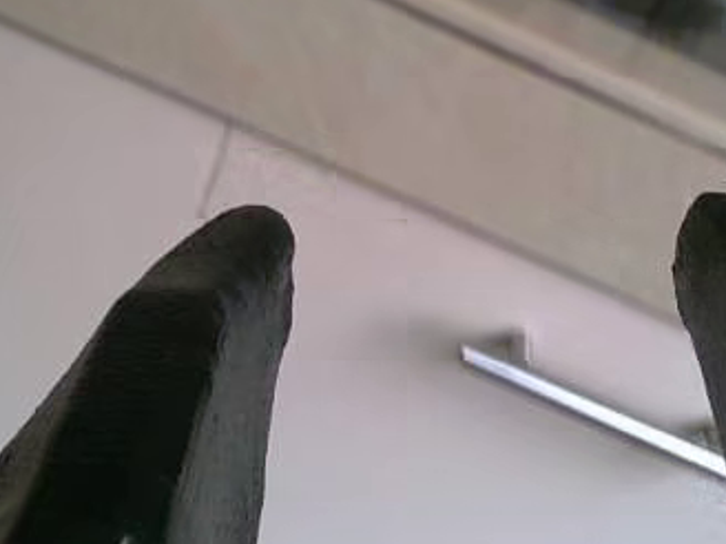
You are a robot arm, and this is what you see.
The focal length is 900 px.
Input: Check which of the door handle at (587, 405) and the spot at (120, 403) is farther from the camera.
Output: the door handle at (587, 405)
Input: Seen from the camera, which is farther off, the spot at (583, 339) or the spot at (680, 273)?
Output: the spot at (583, 339)
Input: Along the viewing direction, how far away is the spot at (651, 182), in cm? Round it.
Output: around 32 cm
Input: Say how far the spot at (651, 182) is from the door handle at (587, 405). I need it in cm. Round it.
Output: around 9 cm
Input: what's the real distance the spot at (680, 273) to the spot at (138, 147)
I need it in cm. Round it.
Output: around 29 cm
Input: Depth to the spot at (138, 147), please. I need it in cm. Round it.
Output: around 36 cm
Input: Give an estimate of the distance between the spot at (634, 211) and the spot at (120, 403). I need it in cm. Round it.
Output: around 29 cm
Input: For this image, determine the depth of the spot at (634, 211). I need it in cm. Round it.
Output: around 33 cm
